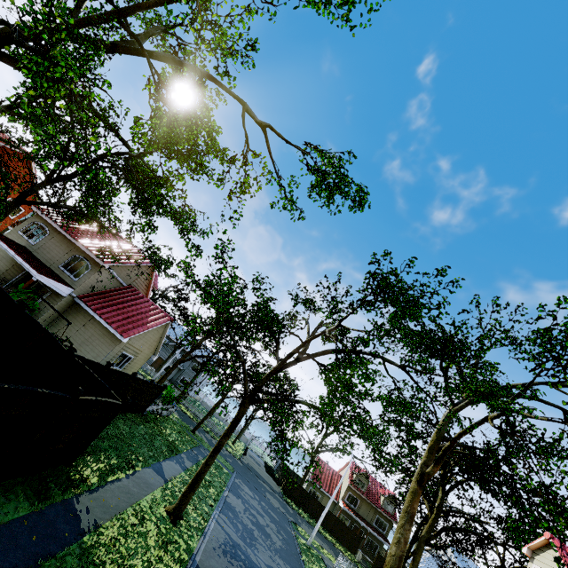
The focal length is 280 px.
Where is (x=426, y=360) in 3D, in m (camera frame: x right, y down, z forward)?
(12.89, 6.95, 25.70)

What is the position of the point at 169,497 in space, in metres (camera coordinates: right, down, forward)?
(-5.27, 9.86, 13.12)

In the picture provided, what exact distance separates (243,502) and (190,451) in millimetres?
5581

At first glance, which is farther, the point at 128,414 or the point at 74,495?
the point at 128,414

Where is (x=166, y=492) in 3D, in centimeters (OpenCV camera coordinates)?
(-547, 969, 1322)

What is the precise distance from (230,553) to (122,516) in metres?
6.52

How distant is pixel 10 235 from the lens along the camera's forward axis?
73.0 ft

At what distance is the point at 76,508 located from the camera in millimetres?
8156

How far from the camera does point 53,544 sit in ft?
21.8

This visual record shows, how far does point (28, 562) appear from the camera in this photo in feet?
19.2

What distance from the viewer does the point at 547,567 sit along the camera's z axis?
1388 cm

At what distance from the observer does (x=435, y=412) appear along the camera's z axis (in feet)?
106

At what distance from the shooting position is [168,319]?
79.3 ft

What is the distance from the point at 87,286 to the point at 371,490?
49.5 metres

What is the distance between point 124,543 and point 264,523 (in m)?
16.2

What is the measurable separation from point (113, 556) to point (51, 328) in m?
18.2

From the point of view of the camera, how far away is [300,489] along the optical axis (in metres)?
39.4

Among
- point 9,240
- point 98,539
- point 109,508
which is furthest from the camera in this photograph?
point 9,240

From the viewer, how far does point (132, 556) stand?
818 centimetres

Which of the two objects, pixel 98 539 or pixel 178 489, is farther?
pixel 178 489

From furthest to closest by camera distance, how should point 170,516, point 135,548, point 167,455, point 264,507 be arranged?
point 264,507
point 167,455
point 170,516
point 135,548

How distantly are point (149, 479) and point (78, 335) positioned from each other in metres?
12.5

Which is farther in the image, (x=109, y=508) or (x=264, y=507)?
(x=264, y=507)
